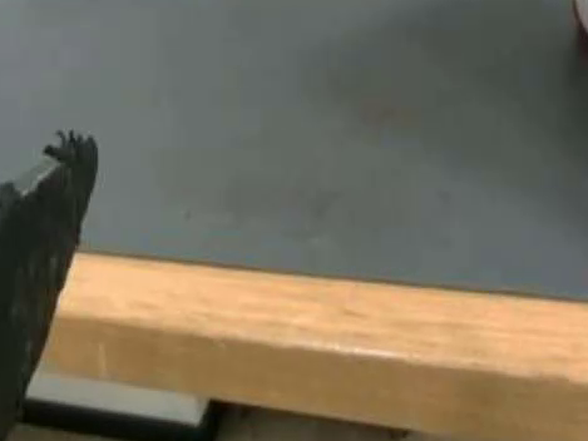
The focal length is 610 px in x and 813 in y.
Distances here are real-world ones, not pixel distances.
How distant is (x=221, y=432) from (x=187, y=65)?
3.034 feet

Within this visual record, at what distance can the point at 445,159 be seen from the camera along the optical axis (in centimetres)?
30.8

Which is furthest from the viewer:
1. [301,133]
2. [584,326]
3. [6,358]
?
[301,133]

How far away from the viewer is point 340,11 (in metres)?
0.498

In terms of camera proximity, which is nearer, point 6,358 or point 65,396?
point 6,358

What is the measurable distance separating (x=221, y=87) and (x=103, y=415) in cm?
100.9

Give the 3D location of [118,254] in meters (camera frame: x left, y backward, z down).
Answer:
(0.077, -0.274, 0.011)

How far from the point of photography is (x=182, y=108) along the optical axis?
0.378 meters

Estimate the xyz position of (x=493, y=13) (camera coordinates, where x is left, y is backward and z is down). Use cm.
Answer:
(-15.6, -46.4, -12.2)

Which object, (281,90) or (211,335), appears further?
(281,90)

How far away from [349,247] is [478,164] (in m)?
0.082

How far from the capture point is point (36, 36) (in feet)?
1.708

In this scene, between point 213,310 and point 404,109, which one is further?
point 404,109

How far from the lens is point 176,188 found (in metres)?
0.308

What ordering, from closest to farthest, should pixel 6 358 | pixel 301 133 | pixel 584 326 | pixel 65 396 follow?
pixel 6 358 → pixel 584 326 → pixel 301 133 → pixel 65 396

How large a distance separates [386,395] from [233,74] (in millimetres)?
231

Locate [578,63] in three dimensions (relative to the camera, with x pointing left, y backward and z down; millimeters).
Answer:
(-181, -378, -75)

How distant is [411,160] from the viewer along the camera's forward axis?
309 millimetres

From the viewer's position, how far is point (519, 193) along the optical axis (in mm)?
282

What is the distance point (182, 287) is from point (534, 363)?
0.139 metres

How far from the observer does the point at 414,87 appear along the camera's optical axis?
374 mm

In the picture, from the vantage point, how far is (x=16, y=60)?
1.566ft

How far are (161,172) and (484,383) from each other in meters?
0.180
